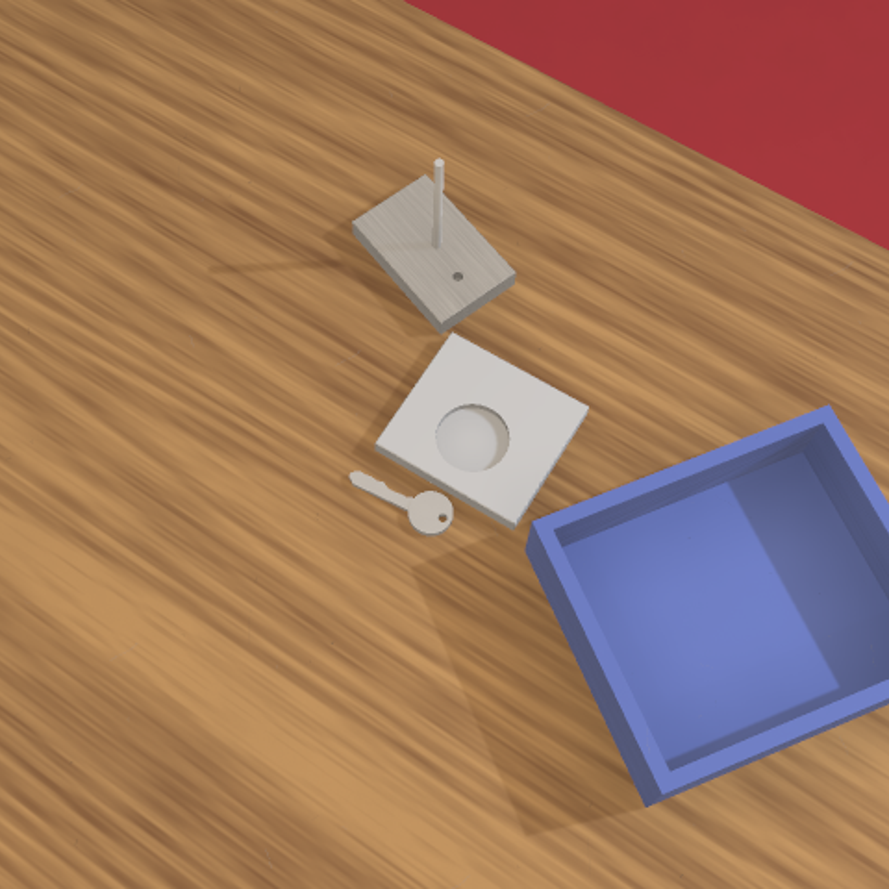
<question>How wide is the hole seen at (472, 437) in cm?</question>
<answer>3.3</answer>
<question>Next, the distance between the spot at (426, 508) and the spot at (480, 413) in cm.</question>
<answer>5.1</answer>
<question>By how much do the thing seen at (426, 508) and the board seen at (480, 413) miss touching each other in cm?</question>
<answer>0.3</answer>
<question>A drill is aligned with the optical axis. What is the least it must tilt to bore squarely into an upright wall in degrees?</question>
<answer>67</answer>
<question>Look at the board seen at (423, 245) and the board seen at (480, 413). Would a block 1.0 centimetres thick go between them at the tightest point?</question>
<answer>No</answer>
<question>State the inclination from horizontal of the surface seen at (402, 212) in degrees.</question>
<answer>0</answer>
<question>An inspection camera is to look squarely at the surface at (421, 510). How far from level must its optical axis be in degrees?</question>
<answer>90</answer>
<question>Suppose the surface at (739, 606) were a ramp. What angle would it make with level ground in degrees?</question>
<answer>0</answer>
